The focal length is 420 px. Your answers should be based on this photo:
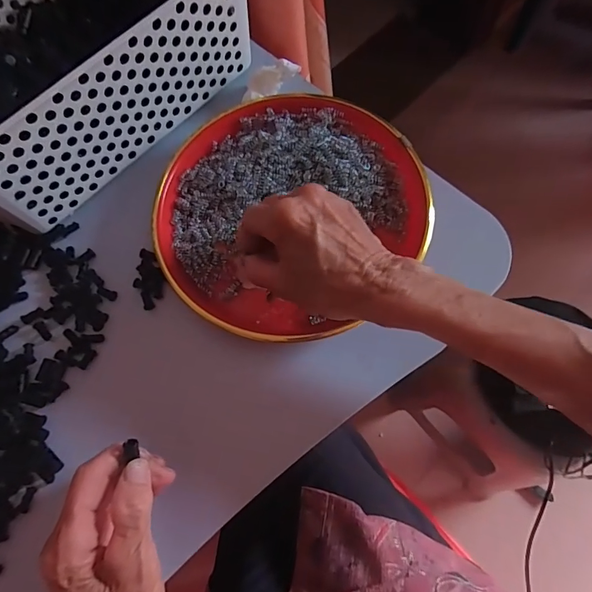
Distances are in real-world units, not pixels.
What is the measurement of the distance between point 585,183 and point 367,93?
0.862 metres

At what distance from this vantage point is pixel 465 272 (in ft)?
1.124

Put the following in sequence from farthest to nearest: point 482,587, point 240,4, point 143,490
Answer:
point 482,587 → point 240,4 → point 143,490

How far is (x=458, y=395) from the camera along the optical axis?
76.1 centimetres

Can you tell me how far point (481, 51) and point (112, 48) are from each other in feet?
5.122

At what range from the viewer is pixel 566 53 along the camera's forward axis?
4.680ft

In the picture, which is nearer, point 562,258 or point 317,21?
point 317,21

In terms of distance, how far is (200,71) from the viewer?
36.9cm

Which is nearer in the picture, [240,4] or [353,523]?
[240,4]

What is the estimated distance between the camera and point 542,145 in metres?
1.280

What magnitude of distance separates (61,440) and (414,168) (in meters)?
0.346

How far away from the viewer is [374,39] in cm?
154.7

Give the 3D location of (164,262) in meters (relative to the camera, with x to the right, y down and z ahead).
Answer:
(-0.103, -0.026, 0.326)

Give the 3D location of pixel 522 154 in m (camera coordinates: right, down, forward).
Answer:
(0.716, -0.446, 1.314)

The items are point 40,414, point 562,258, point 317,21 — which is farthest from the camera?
point 562,258

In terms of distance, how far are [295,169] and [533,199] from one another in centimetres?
124.9

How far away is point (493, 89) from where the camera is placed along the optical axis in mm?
1528

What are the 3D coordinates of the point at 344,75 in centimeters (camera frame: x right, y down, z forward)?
(19.4, -87.7, 164.8)

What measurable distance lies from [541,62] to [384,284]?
168.5 cm

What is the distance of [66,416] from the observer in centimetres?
31.6

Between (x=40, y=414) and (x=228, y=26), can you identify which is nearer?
(x=40, y=414)

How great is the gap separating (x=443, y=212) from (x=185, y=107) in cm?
25.4

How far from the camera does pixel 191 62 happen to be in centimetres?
35.3
